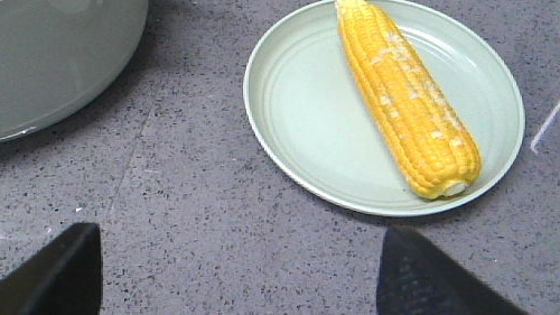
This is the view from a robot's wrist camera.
the green plate distance from fingertips: 29 centimetres
gripper tip distance to the corn at x=434, y=149: 25 centimetres
